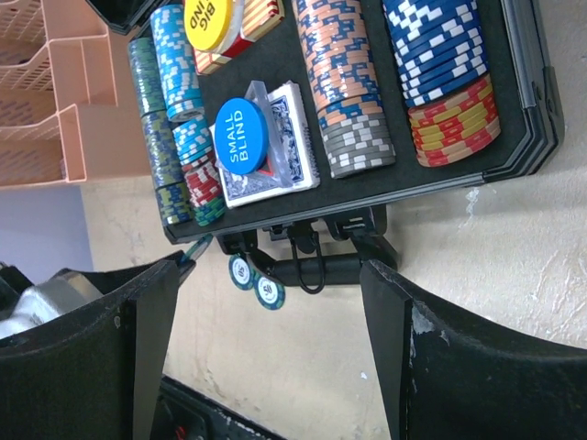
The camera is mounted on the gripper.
pixel x=437, y=161 depth value: 7.4 inches.
the card deck at pixel x=294, y=151 depth value: 9.9 inches.
pixel x=150, y=355 depth value: 4.5 inches.
the blue button at pixel x=241, y=136 depth value: 10.2 inches.
pixel x=157, y=74 depth value: 13.9 inches.
pixel x=208, y=382 depth value: 19.1 inches.
depth to pixel x=102, y=263: 26.7 inches.
